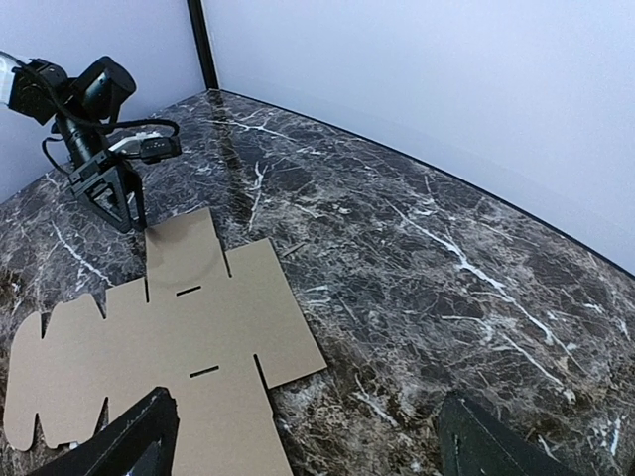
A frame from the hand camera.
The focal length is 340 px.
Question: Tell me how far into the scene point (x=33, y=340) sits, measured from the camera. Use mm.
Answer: roughly 324 mm

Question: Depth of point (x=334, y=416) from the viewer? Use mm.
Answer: roughly 260 mm

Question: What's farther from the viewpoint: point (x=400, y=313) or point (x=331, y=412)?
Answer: point (x=400, y=313)

